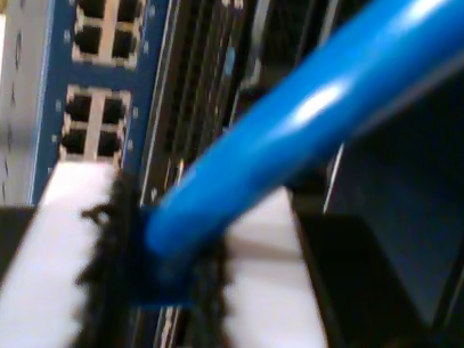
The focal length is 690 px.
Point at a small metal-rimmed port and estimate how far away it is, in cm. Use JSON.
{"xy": [88, 37], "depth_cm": 27.0}
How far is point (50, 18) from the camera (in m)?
0.269
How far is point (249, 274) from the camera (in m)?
0.079
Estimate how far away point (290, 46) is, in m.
0.274
